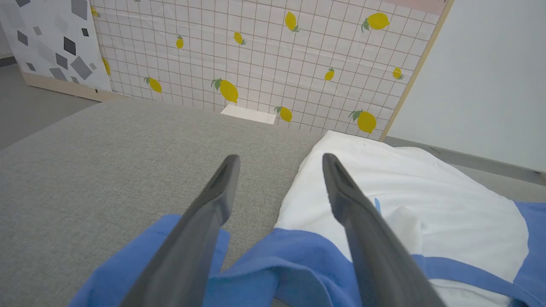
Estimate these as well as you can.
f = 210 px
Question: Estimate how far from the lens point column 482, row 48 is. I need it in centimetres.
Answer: That's 80.4 centimetres.

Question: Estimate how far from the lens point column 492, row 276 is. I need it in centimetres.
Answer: That's 18.4 centimetres.

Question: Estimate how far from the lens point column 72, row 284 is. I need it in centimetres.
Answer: That's 13.7 centimetres.

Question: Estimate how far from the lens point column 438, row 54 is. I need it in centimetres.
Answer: That's 84.3 centimetres.

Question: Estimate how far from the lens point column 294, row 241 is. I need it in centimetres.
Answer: That's 16.9 centimetres.

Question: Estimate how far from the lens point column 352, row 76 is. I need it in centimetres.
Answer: That's 76.3 centimetres.

